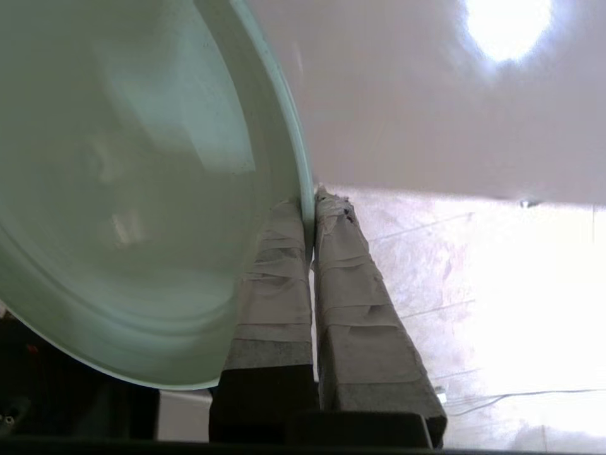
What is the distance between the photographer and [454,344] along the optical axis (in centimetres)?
150.8

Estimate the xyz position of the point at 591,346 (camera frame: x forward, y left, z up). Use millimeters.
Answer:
(1488, -1006, -416)

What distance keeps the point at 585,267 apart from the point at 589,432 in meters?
0.838

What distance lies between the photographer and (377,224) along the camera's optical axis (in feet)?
4.108

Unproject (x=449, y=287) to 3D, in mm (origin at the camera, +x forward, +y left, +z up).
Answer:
(1378, -478, -197)

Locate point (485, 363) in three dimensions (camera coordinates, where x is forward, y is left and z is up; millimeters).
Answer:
(1552, -670, -504)

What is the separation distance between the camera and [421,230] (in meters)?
1.266

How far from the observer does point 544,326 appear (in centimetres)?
145.3

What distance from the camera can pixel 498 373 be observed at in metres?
1.571

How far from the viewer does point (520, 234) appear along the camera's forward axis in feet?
4.173

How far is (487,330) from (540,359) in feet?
0.810

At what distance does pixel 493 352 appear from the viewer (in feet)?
5.003

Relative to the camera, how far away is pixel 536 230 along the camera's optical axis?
1.263 meters

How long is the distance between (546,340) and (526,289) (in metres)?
0.256

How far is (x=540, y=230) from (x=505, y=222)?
4.23 inches

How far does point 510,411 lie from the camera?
1.661 metres
